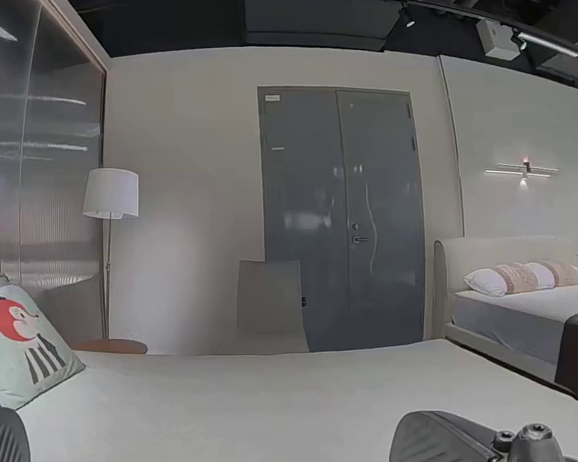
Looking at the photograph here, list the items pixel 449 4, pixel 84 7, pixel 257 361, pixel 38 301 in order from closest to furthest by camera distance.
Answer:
1. pixel 257 361
2. pixel 38 301
3. pixel 449 4
4. pixel 84 7

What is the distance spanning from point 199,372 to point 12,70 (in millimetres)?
1835

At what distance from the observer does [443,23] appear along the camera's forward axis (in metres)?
3.375

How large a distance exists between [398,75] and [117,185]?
2.756 metres

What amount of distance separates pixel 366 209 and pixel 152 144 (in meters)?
1.938

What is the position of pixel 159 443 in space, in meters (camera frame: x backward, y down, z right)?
(-0.634, 0.458, -0.259)

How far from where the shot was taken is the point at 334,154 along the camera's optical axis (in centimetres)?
309.2

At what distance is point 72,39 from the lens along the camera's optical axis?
2.133 m

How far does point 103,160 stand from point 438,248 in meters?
3.082

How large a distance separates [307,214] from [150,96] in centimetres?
174.9

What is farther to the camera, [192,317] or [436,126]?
[436,126]

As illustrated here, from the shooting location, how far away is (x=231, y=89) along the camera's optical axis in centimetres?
299.2

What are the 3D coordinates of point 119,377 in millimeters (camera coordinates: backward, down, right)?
(-1000, 482, -536)

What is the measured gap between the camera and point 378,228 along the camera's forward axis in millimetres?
3112

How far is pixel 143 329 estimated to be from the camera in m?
2.690

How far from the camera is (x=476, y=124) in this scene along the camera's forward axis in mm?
3290

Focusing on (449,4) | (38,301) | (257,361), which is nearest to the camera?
(257,361)

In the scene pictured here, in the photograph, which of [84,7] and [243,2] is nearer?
[243,2]

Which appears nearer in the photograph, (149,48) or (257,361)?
(257,361)

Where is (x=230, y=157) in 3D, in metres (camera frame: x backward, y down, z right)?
(-2.949, -0.629, -0.482)

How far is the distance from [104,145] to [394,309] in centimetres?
297.6

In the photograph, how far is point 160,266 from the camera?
9.100ft

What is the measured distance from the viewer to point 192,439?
26.36 inches
